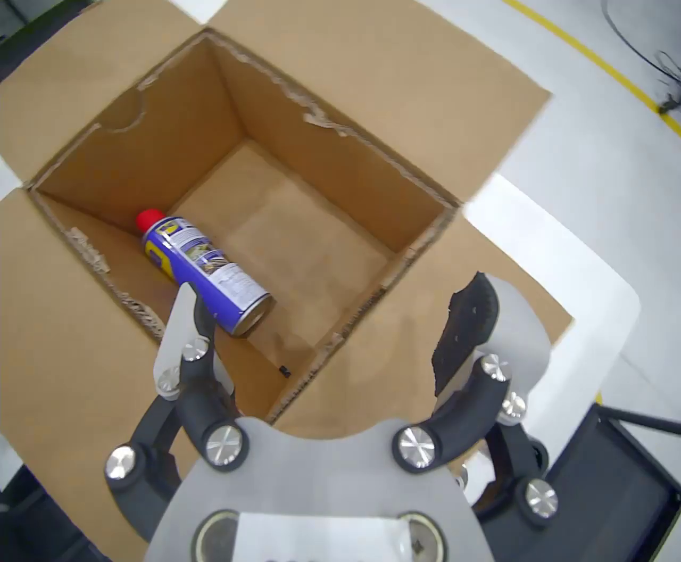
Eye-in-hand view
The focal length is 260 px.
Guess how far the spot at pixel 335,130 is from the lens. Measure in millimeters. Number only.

226

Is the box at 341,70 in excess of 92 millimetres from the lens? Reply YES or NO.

YES

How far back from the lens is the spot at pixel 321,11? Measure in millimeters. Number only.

216

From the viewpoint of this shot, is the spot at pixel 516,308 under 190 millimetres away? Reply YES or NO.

YES

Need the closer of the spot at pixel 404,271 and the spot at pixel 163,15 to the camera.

spot at pixel 404,271

